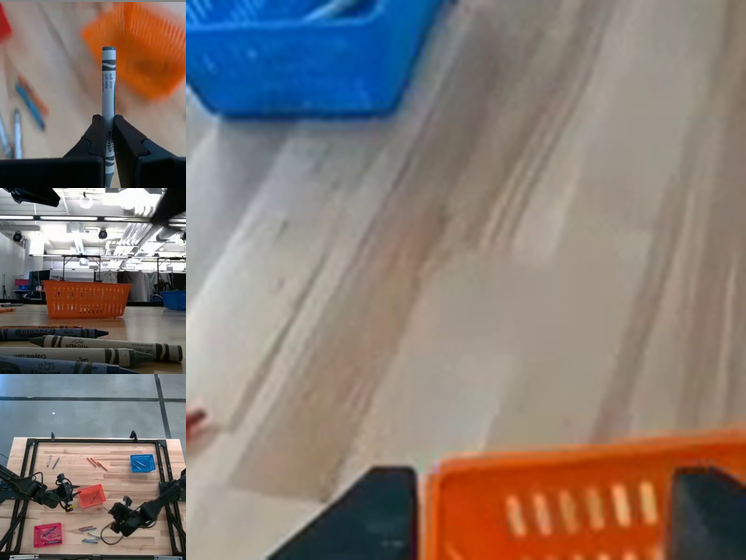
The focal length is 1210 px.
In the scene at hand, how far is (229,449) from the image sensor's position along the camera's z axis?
0.41 metres

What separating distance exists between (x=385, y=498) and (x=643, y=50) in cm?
45.1

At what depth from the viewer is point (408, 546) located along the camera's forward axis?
0.09 meters

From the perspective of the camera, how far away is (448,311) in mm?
436

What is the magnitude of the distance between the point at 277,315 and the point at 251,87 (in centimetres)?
12.3

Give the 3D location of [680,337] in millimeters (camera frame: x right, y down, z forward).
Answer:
(71, 20, 405)

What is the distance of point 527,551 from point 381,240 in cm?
17.7

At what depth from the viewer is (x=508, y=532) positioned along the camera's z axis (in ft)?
1.06

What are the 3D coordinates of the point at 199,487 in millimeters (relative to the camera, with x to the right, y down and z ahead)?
(-89, 69, 401)

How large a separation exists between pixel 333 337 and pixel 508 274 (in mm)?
68

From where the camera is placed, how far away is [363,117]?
53.0cm

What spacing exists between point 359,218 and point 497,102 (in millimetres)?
83

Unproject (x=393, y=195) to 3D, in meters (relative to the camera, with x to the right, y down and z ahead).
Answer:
(-0.030, -0.033, 0.489)

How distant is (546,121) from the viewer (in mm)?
503

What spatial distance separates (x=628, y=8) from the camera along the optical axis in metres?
0.55

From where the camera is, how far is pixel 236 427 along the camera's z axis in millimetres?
417

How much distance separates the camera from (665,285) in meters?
0.42
